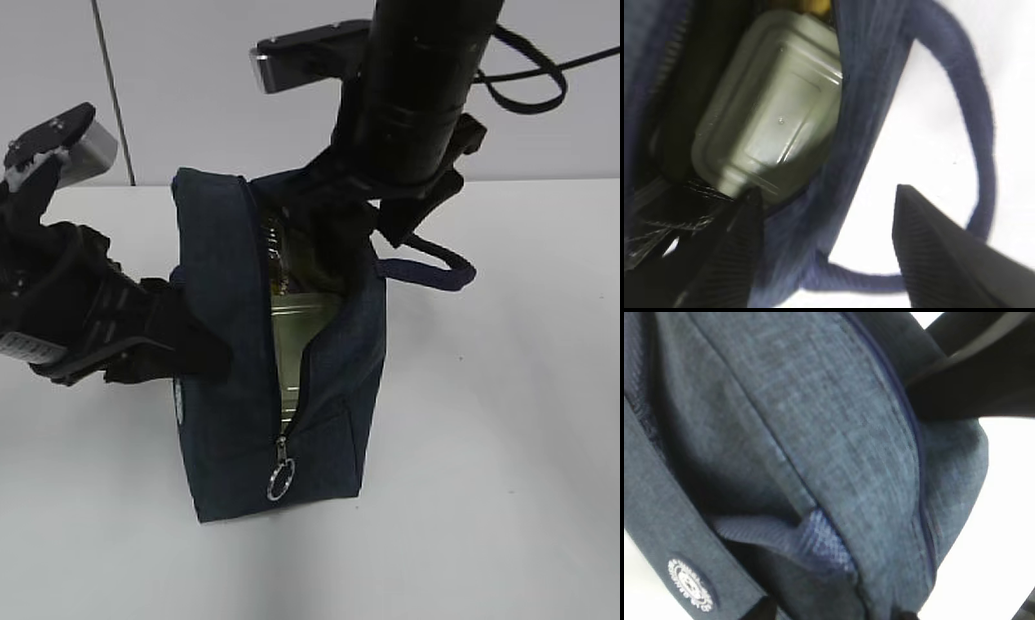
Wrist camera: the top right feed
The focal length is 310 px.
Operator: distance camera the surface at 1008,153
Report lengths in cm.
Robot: ~28.8 centimetres
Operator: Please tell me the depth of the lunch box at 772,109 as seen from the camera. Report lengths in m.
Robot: ~0.234 metres
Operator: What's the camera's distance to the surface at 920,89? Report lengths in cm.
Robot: ~28.2 centimetres
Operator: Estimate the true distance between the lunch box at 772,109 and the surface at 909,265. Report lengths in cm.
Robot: ~16.1 centimetres
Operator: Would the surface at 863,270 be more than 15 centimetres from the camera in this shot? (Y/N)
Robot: Y
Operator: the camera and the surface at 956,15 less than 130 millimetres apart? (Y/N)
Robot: N
